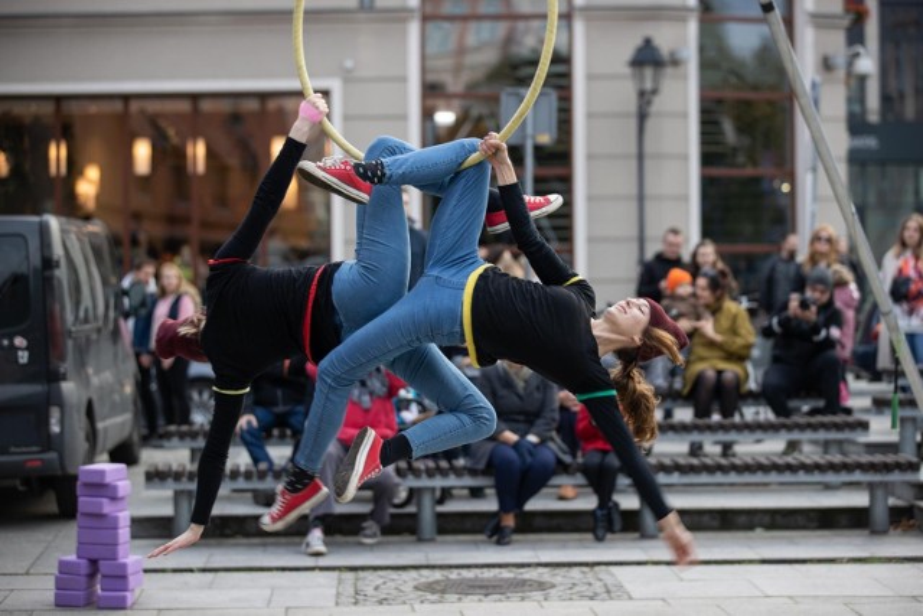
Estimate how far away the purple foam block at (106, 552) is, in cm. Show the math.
Endpoints: (76, 551), (129, 551)
Real size ≈ 33.1 cm
Size in the image = 129 - 76 = 53 px
Focal length ≈ 1630 px
Depth = focal length · real size / size in the image = 1630 · 33.1 / 53 = 1018.0 cm
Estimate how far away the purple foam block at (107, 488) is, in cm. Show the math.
Endpoints: (77, 491), (130, 488)
Real size ≈ 33.2 cm
Size in the image = √((130 - 77)² + (491 - 488)²) = 53 px
Depth = focal length · real size / size in the image = 1630 · 33.2 / 53 = 1021.1 cm
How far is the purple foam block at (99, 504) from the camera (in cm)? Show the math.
Endpoints: (77, 505), (127, 507)
Real size ≈ 30.8 cm
Size in the image = √((127 - 77)² + (507 - 505)²) = 50 px
Depth = focal length · real size / size in the image = 1630 · 30.8 / 50 = 1004.1 cm
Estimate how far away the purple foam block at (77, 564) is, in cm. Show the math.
Endpoints: (57, 564), (97, 567)
Real size ≈ 24.4 cm
Size in the image = √((97 - 57)² + (567 - 564)²) = 40 px
Depth = focal length · real size / size in the image = 1630 · 24.4 / 40 = 994.3 cm
